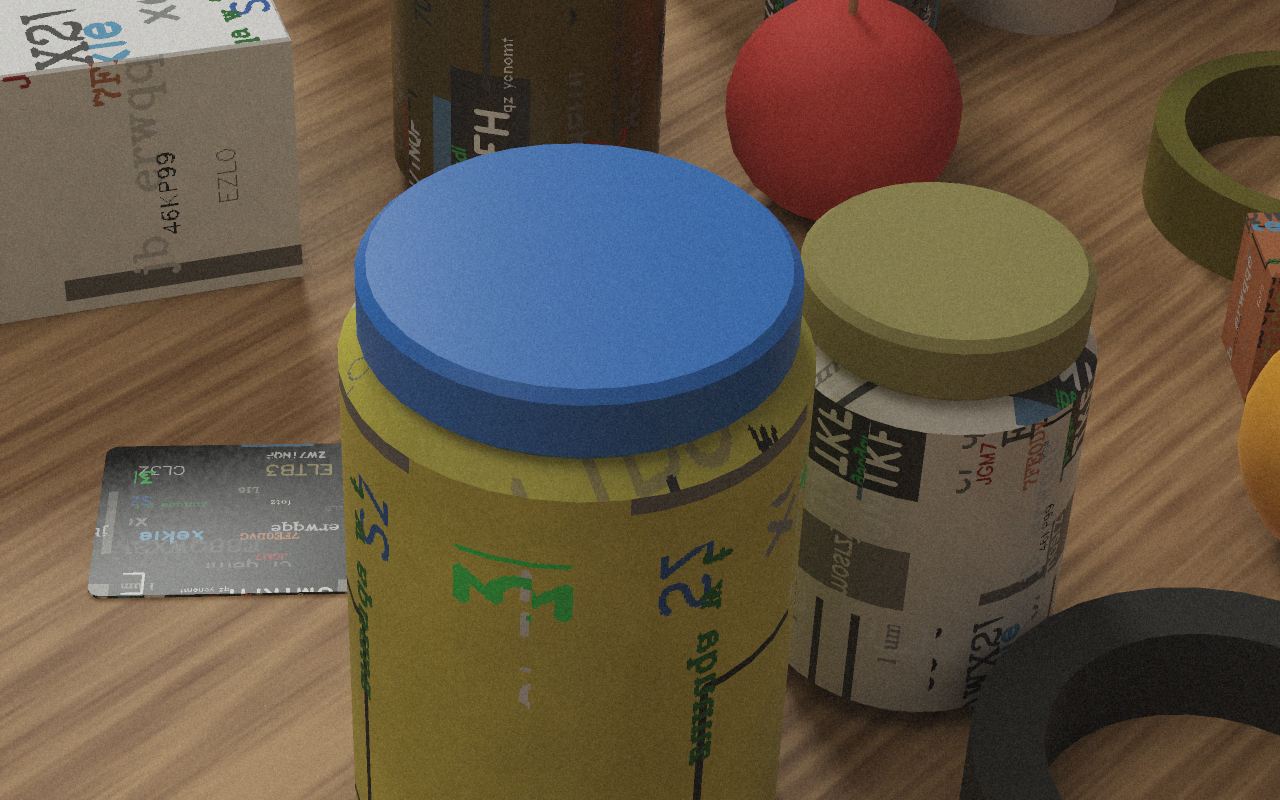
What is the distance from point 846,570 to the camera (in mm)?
561

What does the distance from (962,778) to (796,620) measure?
4.9 cm

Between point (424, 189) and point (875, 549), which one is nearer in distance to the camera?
point (424, 189)

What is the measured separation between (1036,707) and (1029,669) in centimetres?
1.1

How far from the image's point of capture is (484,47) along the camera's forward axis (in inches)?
27.21

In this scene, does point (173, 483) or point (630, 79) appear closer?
point (173, 483)

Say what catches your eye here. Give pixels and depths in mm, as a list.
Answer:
- jar [573, 481]: 454 mm

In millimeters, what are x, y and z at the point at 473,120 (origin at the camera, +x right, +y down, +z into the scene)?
(-44, -74, 706)

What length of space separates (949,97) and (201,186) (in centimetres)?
19.8

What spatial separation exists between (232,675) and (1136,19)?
1.279 ft

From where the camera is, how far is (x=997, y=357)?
0.525 metres

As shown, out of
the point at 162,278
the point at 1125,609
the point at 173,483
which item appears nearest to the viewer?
the point at 1125,609

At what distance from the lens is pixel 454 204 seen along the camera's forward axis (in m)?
0.488

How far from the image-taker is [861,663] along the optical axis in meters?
0.573

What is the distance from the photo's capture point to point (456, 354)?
1.484ft

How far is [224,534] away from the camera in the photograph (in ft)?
2.048

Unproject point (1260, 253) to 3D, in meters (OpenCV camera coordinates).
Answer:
(0.154, -0.036, 0.665)

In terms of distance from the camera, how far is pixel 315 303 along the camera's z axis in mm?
699
